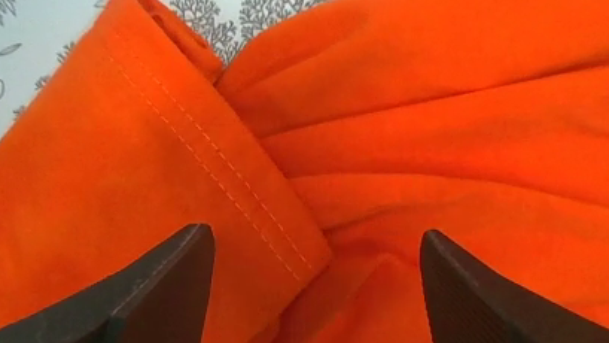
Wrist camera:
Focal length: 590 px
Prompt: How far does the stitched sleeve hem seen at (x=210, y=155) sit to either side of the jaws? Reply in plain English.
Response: It comes to 2.9 cm left.

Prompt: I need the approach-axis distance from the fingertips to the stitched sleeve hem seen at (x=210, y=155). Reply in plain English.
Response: I'd say 2.8 cm.

